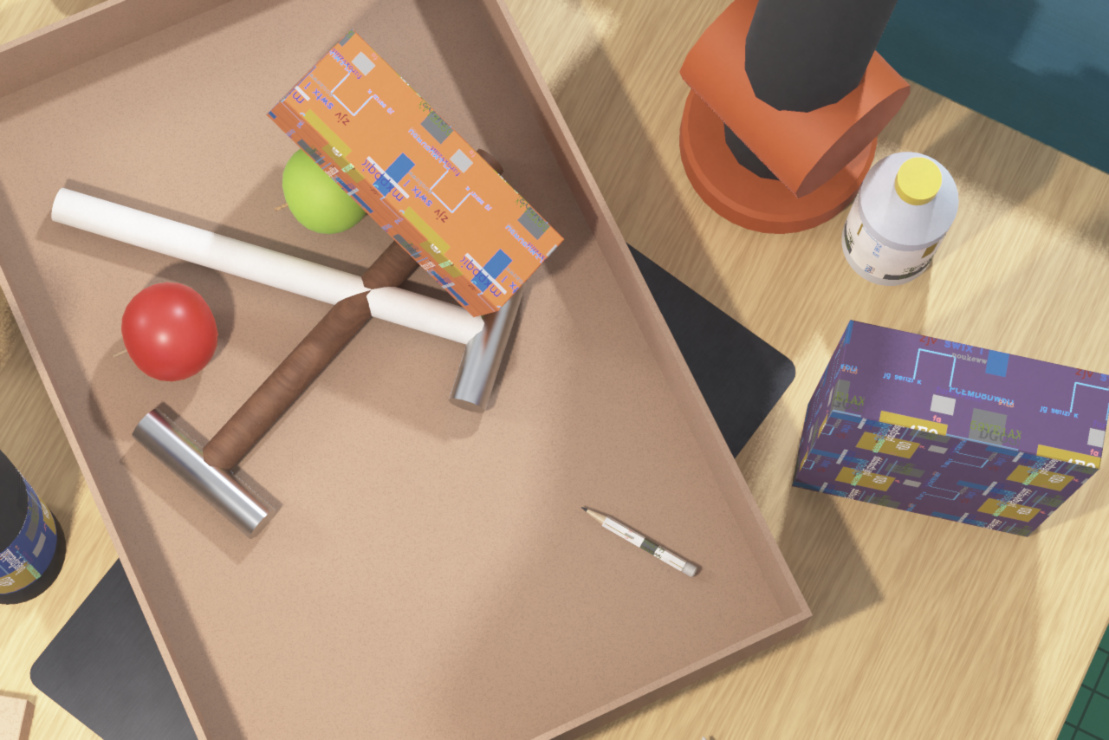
The hammer located at (x=308, y=283) is at a depth of 1.77 metres.
The distance between the lens and the bottle located at (x=899, y=218) is 1.70 metres.
The camera depth at the box located at (x=415, y=176) is 1.68 metres.
From the viewpoint of this photo, the point at (x=831, y=707) is 1.73 metres away.
A string stretched from the hammer located at (x=308, y=283) to the point at (x=703, y=442) would measure 0.30 metres.
The Euclidean distance from the bottle located at (x=899, y=218) to the box located at (x=415, y=176) measures 0.33 metres.
